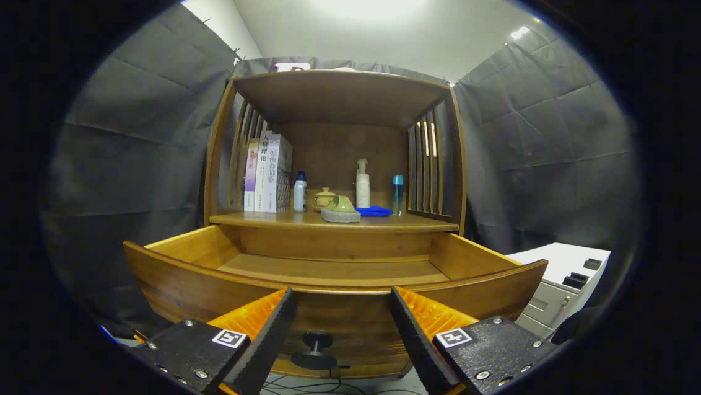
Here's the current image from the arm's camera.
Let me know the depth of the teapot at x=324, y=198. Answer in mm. approximately 579 millimetres
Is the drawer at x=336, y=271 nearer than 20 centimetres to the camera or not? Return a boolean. false
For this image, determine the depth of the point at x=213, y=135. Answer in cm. approximately 33.4 centimetres
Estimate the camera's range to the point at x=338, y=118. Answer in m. approximately 0.646 metres
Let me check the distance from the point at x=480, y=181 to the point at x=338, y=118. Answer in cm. approximately 95.3 centimetres
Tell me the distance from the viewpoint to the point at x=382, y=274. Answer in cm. approximately 38.8 centimetres
